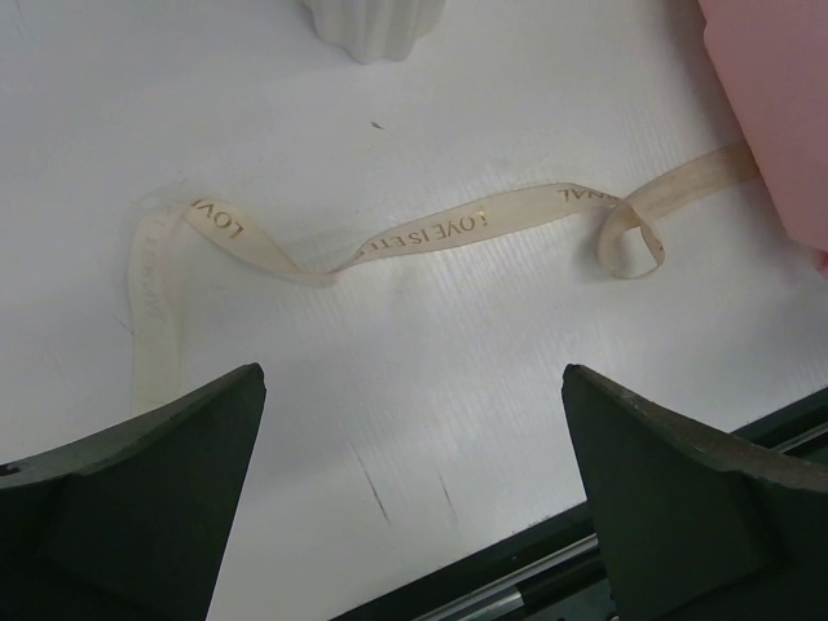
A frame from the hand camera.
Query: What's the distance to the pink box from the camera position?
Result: Somewhere near 27.4 cm.
